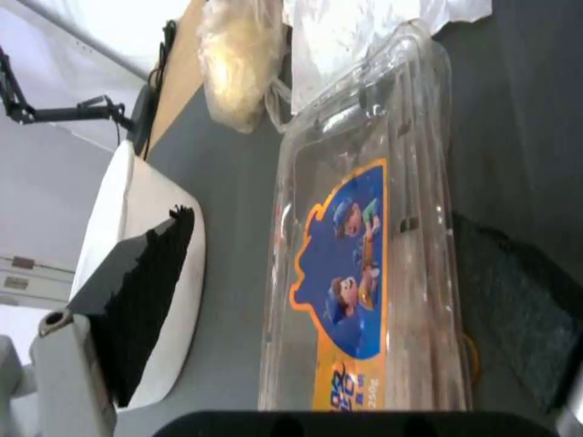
**From the camera, how far is the spot at pixel 36,48?
a: 20.0 centimetres b: 49.1 centimetres c: 77.0 centimetres d: 31.3 centimetres**
c

**Need the farther of the spot at pixel 249,170 and the spot at pixel 139,58 from the camera.
a: the spot at pixel 249,170 b: the spot at pixel 139,58**
b

**10 centimetres — is the spot at pixel 539,284 closer than that to the camera?
a: No b: Yes**
b

**Quick one: how much further out is the spot at pixel 284,20 than the spot at pixel 306,29?
a: 3.7 centimetres b: 2.1 centimetres**
a

**If I'm looking through this camera, how far away is the spot at pixel 64,41?
a: 133.8 centimetres b: 76.4 centimetres c: 24.9 centimetres d: 43.6 centimetres**
b

